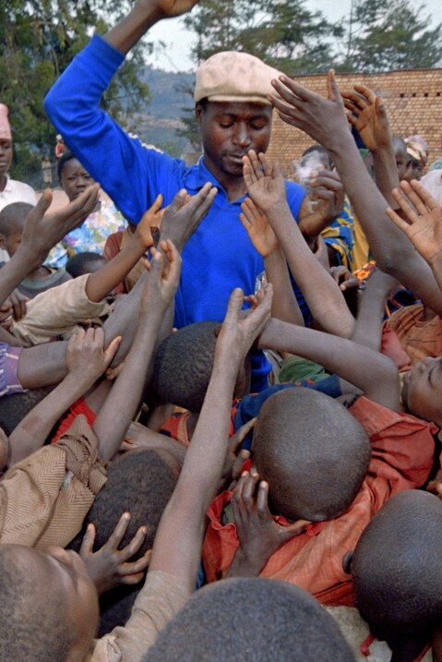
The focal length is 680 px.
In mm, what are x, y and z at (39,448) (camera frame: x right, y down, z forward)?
(-559, 361, 2045)

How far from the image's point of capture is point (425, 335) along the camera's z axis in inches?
94.7

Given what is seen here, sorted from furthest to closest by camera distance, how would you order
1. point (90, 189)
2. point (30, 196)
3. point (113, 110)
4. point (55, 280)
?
point (113, 110)
point (30, 196)
point (55, 280)
point (90, 189)

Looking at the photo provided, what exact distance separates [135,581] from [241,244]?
1.34m

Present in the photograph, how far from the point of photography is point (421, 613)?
159 cm

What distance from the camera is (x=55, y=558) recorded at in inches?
56.9

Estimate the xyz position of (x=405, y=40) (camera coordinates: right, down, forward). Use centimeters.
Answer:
(865, -1357, 3328)

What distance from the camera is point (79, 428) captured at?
6.54 feet

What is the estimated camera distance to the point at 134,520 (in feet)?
6.07

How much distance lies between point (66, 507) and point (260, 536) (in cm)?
54

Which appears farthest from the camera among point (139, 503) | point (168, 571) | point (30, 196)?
point (30, 196)

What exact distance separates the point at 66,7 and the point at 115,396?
17.7 metres

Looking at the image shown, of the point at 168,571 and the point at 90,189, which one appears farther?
the point at 90,189

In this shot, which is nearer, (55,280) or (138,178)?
(138,178)

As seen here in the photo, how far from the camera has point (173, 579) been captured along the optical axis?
61.1 inches

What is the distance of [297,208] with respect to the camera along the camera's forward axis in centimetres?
267

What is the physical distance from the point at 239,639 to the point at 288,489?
1.08 meters

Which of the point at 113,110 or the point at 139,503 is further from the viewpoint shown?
the point at 113,110

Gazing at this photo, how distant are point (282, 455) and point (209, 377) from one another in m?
0.38

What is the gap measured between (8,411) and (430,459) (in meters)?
1.35

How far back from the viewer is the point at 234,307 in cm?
195

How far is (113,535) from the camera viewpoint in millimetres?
1772

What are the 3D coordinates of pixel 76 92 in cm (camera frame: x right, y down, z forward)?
(-49, -80, 236)
